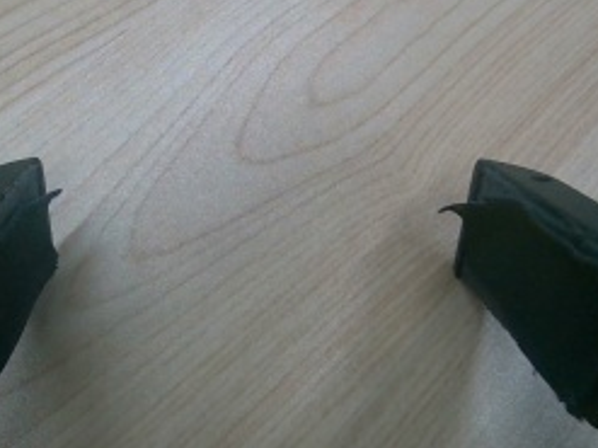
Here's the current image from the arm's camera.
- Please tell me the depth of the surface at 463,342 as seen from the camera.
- About 11.5 centimetres.
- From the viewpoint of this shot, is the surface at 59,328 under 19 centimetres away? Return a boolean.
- True
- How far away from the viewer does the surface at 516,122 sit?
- About 13.3 centimetres.
